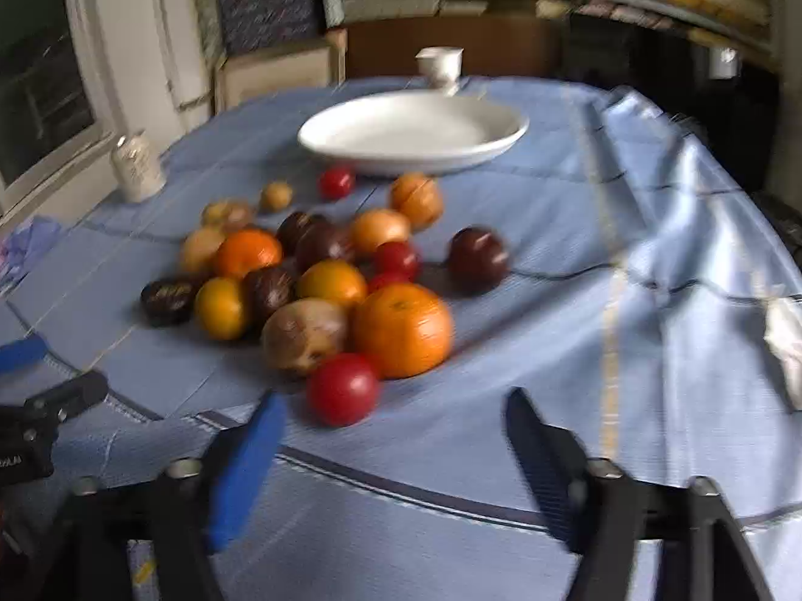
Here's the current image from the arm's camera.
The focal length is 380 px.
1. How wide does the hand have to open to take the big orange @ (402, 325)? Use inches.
1.8 in
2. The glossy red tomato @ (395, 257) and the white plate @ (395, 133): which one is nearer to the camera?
the glossy red tomato
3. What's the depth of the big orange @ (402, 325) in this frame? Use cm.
16.4 cm
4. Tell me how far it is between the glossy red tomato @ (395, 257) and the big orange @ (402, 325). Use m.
0.070 m
